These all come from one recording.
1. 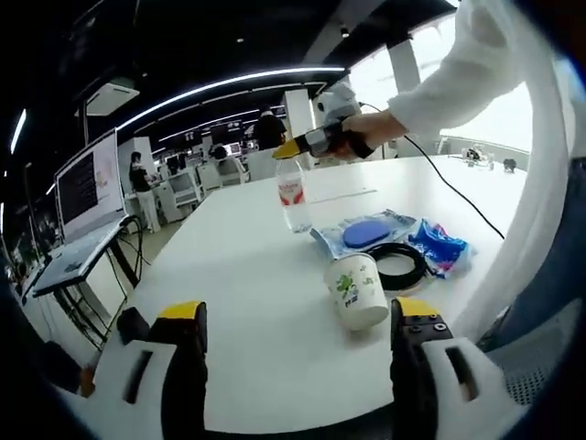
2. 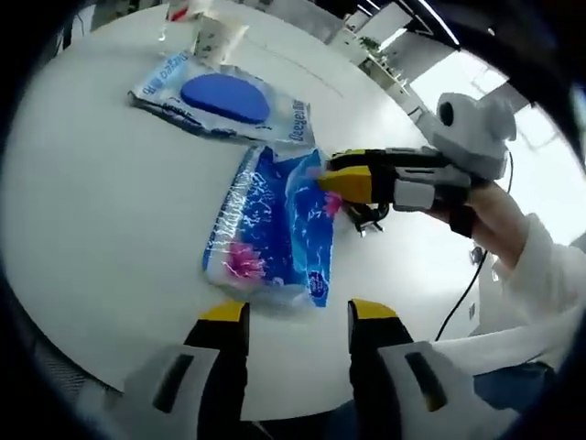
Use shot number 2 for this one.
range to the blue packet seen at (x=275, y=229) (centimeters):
14.7
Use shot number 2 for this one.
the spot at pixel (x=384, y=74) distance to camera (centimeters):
245.4
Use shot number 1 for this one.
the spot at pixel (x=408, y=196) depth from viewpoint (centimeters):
56.0
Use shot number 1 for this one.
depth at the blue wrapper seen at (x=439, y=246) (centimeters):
27.4
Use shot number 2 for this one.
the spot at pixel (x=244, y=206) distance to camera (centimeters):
15.2
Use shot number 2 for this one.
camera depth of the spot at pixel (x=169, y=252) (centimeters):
11.1
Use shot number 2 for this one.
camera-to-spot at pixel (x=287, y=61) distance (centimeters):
32.0
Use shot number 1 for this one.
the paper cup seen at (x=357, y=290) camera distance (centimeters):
19.4
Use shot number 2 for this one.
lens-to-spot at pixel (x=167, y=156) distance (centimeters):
13.0
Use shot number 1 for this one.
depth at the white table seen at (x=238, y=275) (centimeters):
34.0
